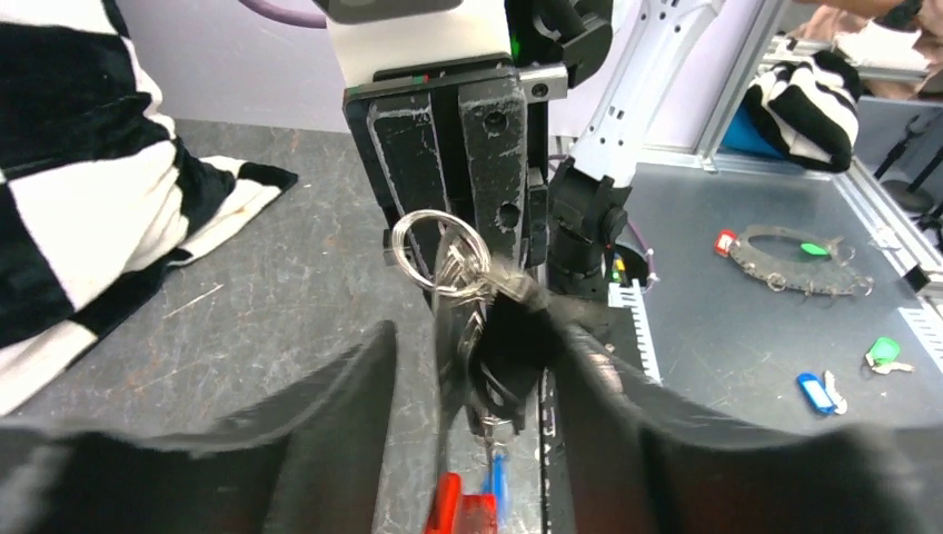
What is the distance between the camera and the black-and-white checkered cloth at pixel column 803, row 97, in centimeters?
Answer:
73.4 centimeters
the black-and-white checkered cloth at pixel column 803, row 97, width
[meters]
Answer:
0.179 meters
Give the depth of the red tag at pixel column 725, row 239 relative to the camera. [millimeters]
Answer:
664 millimeters
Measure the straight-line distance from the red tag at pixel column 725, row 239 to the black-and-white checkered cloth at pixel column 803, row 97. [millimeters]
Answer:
283 millimeters
